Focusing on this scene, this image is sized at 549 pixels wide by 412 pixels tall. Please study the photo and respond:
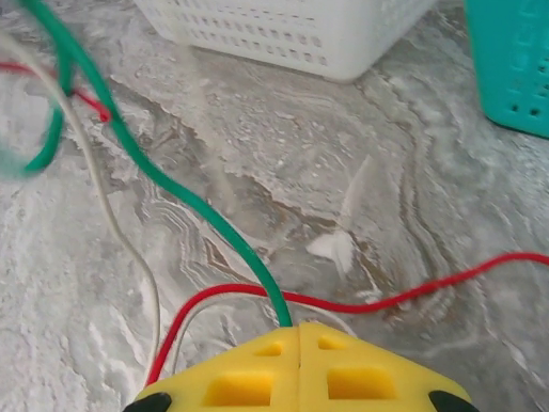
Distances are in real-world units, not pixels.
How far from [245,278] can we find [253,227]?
0.089ft

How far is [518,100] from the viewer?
0.186 m

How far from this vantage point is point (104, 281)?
190mm

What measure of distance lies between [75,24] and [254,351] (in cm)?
45.8

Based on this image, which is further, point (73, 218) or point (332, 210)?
point (73, 218)

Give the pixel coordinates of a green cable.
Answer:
(165, 180)

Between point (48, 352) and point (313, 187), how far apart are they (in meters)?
0.133

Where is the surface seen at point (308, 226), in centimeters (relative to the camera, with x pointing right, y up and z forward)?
(1.5, -0.9, 18.9)

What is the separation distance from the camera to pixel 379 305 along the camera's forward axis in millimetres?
157

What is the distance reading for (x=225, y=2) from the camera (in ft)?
0.836

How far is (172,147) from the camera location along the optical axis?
250 mm

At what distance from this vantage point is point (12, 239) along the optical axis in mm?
220

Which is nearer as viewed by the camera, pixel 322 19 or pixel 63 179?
pixel 322 19

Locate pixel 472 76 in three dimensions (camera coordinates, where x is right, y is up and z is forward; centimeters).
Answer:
(12.1, 7.9, 24.6)

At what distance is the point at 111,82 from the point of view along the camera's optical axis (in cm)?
32.4

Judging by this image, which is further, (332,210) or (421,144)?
(421,144)

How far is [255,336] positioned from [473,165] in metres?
0.129

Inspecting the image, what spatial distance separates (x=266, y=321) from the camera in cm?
16.1
